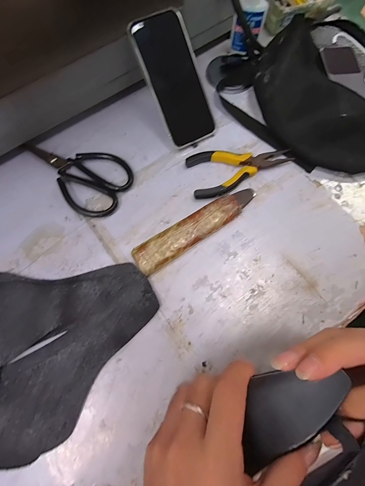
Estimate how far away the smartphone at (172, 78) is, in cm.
35.8
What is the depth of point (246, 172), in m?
0.361
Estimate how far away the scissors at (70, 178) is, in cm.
36.0
